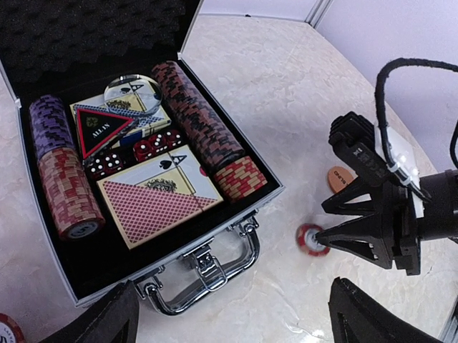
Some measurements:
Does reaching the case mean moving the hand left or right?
Left.
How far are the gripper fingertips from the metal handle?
Roughly 10.3 cm.
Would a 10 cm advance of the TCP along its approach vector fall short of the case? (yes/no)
Yes.
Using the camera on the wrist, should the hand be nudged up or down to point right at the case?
Up.
